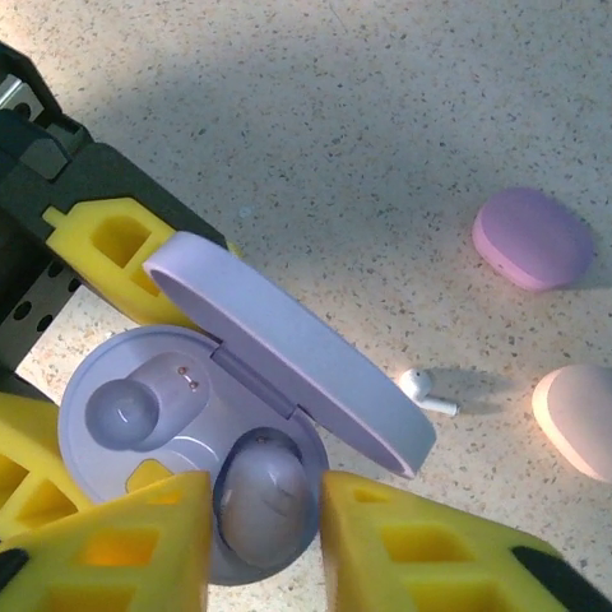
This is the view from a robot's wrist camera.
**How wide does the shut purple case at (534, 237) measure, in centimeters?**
The shut purple case at (534, 237): about 5.9 cm.

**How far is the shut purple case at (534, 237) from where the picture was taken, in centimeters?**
25.1 cm from the camera.

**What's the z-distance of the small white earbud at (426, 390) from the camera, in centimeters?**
Somewhere near 25.8 cm.

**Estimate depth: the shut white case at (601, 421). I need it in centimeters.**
22.8 cm or so.

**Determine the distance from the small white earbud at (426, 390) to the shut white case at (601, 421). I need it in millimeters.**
Estimated: 78 mm.

